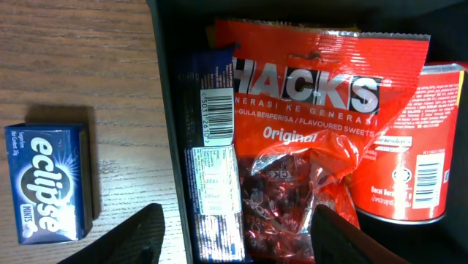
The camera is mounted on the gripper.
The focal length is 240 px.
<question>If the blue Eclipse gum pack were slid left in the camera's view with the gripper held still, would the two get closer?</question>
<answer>no</answer>
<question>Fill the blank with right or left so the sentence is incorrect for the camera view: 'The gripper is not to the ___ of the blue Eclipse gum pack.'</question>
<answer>right</answer>
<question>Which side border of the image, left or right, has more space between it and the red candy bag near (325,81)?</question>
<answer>left</answer>
